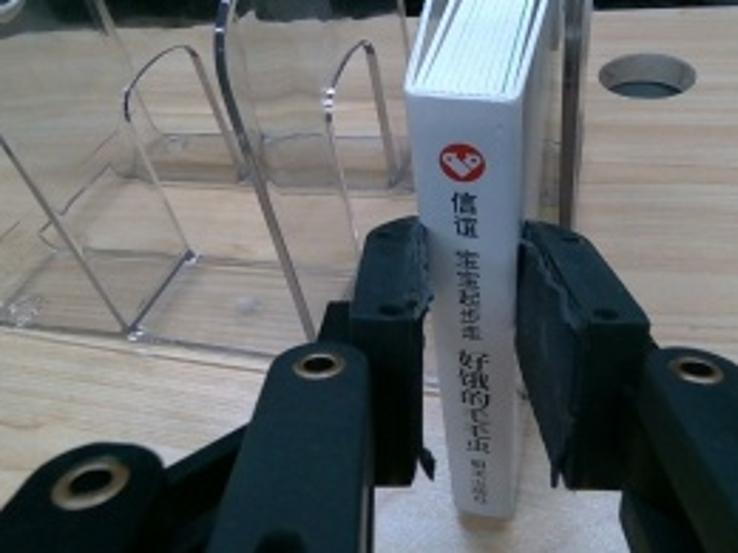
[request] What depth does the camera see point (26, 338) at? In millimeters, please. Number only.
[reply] 265
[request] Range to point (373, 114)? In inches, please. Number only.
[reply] 13.2
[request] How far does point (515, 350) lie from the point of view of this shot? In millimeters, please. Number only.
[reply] 108
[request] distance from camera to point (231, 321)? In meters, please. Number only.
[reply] 0.245
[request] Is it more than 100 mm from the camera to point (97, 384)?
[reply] yes
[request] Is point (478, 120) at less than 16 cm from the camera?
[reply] yes
